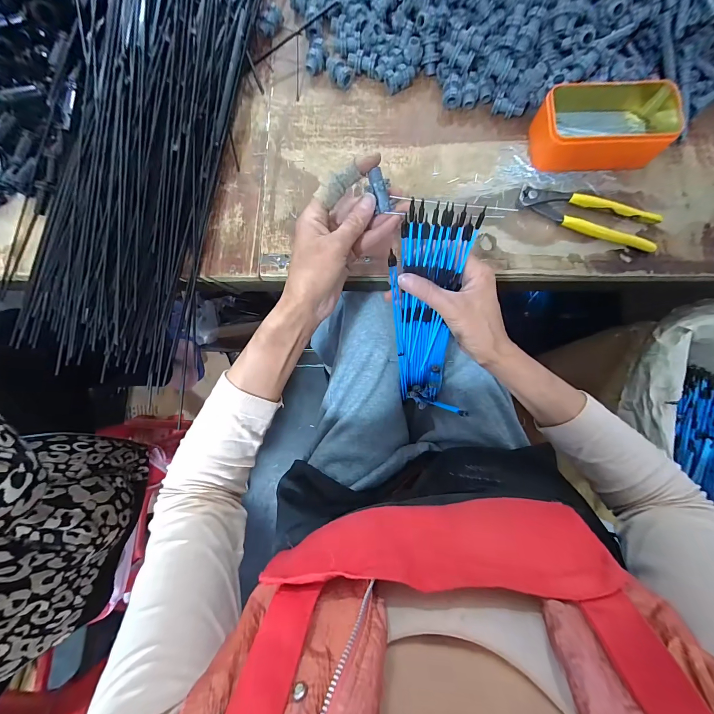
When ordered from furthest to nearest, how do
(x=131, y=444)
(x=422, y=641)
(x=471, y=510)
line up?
1. (x=131, y=444)
2. (x=471, y=510)
3. (x=422, y=641)

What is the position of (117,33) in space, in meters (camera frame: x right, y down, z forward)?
(-0.278, -0.375, 0.365)

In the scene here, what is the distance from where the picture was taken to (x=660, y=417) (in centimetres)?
37.6

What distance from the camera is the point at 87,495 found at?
0.488 metres

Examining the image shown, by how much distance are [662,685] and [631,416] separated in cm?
36.2

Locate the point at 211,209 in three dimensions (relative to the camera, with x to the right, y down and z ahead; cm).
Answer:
(-18.0, -18.3, 39.0)

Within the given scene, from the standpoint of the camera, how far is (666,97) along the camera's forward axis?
353 mm

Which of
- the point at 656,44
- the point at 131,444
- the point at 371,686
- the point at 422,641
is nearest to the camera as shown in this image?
the point at 371,686

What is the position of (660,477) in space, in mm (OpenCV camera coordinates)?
(281, 111, 292)

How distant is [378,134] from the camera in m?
0.401

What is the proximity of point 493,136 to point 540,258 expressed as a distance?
6.59 inches

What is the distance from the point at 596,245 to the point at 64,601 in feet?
2.843

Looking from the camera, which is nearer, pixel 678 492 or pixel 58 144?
pixel 678 492

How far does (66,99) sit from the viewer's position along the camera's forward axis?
386 millimetres

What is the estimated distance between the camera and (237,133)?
40.3 centimetres

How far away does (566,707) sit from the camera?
0.507 feet

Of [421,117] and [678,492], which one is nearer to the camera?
[678,492]

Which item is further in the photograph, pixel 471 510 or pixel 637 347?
pixel 637 347

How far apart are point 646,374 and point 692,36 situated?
393 mm

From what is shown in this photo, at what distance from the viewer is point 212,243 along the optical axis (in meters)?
0.384

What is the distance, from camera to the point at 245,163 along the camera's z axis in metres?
0.397

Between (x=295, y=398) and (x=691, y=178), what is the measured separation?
96.1 cm

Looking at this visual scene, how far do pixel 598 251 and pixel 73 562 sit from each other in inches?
32.38
